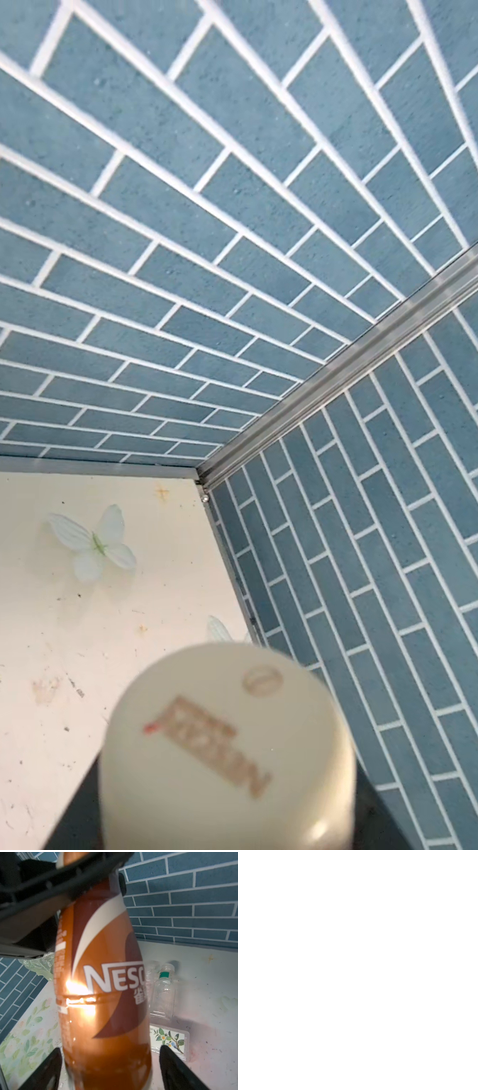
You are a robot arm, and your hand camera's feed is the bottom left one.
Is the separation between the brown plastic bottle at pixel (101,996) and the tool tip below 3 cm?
No
